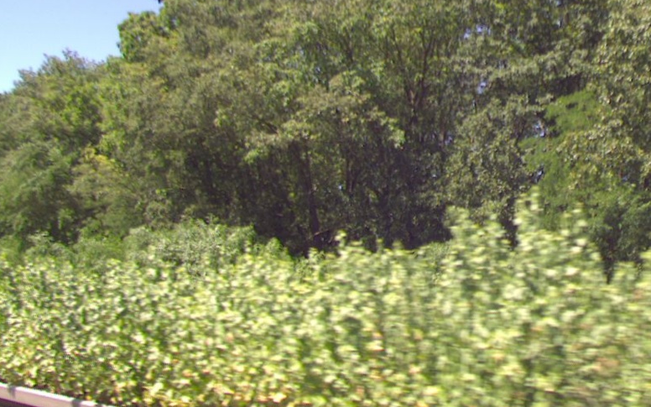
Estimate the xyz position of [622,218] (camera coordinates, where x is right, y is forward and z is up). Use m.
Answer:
(12.12, 32.87, -0.55)

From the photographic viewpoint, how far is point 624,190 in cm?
3356

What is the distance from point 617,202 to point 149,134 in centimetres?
3018

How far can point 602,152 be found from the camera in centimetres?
2830

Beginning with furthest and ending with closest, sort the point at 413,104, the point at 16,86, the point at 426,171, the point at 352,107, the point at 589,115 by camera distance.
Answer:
1. the point at 16,86
2. the point at 413,104
3. the point at 426,171
4. the point at 352,107
5. the point at 589,115

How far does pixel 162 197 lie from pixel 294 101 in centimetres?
1244

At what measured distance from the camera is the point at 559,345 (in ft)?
9.43

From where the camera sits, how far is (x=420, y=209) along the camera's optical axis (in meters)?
46.5

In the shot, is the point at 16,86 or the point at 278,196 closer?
the point at 278,196

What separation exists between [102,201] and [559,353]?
7011 cm

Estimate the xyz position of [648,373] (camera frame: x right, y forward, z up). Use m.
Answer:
(1.11, 2.72, -0.57)

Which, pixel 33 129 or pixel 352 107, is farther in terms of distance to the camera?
pixel 33 129

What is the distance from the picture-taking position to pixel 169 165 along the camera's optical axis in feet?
222

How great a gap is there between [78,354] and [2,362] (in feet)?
2.59

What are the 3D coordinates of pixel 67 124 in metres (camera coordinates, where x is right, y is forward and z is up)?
(-23.22, 82.15, 6.85)

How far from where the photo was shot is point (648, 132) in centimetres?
3465

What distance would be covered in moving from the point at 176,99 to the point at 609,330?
52.6 m

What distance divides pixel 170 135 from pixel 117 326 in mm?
46937

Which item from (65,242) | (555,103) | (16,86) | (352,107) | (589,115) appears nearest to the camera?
(589,115)

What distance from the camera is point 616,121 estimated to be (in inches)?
1145

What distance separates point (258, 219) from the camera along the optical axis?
5719cm

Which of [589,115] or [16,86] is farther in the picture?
[16,86]

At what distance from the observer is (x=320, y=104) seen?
43.7 m
